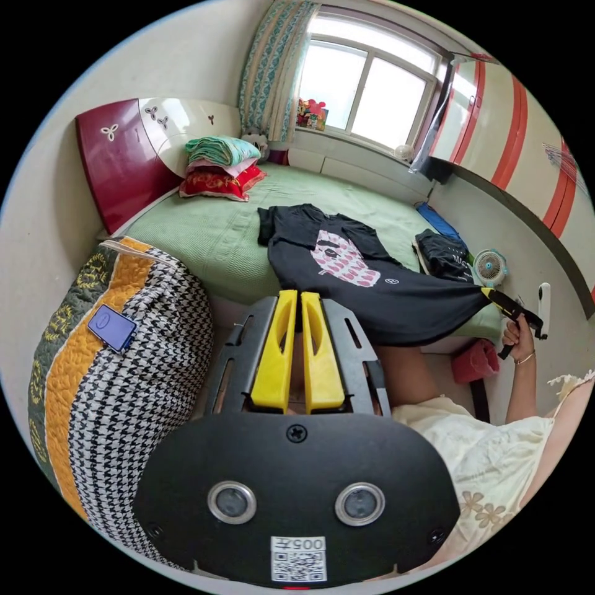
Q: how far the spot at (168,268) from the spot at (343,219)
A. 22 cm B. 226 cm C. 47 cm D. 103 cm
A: D.
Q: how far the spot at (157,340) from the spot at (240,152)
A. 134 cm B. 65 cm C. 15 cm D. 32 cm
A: A.
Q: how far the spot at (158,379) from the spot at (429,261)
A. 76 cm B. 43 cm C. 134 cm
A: C.
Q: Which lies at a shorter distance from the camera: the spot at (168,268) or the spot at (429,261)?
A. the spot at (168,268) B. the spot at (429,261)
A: A.
